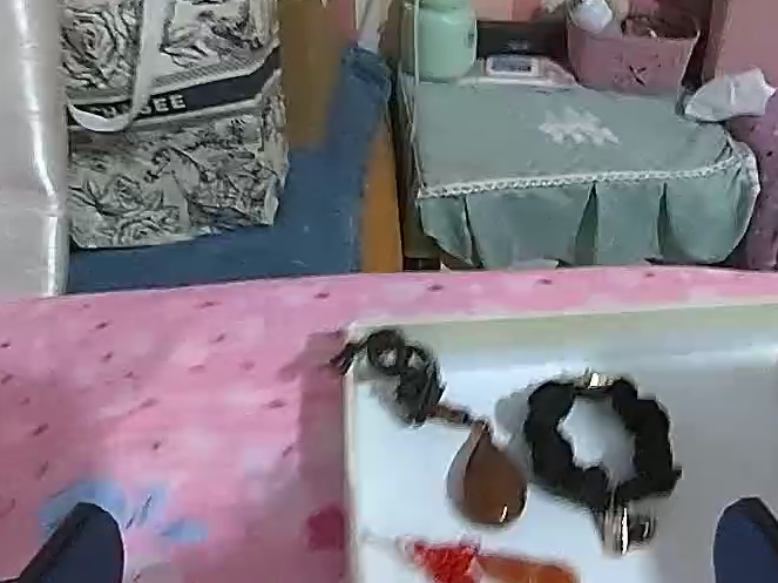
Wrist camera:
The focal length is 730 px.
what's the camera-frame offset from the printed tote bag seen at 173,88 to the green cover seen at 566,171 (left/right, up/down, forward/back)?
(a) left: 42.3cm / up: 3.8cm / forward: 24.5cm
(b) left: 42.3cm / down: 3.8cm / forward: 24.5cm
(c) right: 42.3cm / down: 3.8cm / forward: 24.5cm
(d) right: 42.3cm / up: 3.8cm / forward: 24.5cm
c
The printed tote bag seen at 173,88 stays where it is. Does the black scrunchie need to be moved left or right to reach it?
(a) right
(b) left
b
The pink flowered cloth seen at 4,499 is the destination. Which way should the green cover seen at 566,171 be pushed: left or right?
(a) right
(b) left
b
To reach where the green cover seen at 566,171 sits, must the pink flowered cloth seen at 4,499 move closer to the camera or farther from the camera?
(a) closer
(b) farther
b
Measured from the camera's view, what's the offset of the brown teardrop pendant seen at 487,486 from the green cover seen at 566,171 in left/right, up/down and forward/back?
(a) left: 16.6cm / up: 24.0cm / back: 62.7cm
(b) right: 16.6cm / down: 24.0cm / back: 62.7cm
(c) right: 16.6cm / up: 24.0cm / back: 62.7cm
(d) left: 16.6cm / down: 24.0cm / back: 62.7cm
d
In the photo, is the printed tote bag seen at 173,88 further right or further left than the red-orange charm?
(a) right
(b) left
b
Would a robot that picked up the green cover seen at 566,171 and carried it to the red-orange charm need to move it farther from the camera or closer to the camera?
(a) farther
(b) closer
b
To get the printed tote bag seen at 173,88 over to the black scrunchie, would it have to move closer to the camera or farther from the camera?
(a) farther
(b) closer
b
